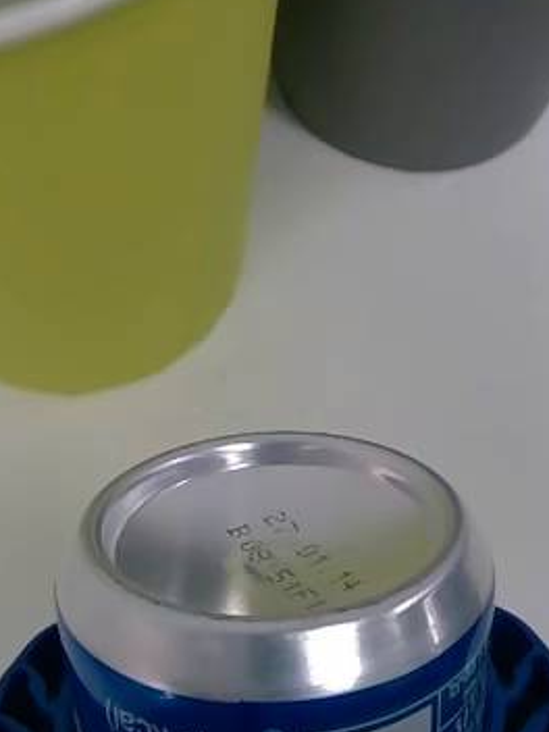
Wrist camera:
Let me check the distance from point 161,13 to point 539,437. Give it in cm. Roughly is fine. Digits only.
25
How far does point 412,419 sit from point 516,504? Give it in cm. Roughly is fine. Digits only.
6
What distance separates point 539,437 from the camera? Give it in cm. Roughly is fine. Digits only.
35
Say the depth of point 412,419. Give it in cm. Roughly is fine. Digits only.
36
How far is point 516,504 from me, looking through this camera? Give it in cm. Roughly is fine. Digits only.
34
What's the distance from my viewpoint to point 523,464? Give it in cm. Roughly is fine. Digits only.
35
